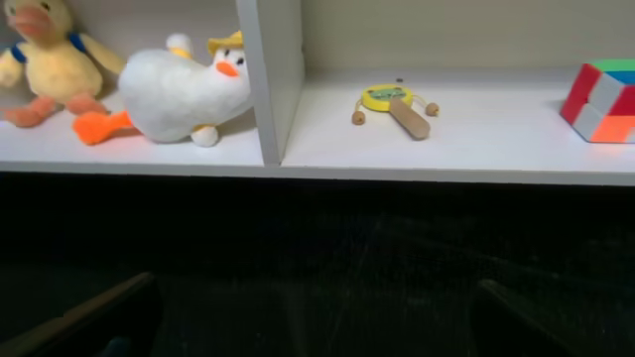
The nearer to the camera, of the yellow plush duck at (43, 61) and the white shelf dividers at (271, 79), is the white shelf dividers.
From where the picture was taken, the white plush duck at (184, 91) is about 24.0 cm away.
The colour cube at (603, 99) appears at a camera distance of 23.9 cm.
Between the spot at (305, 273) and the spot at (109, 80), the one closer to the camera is the spot at (305, 273).
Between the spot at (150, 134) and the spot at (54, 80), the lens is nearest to the spot at (150, 134).
